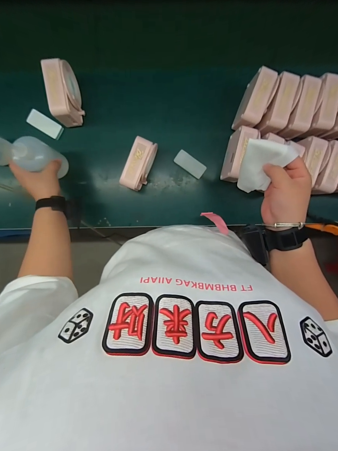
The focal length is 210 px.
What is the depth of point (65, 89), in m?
0.494
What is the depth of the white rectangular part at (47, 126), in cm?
57.3
